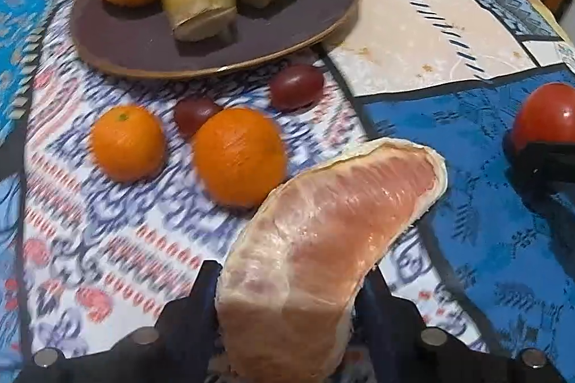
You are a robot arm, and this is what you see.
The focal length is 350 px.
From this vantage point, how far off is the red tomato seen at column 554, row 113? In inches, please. 5.1
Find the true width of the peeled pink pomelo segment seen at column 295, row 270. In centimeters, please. 4.0
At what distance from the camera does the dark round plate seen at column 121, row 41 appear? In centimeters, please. 17.3
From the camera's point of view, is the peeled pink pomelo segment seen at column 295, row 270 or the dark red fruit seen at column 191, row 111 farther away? dark red fruit
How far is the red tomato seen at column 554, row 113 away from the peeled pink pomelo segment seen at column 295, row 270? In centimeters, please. 13.9
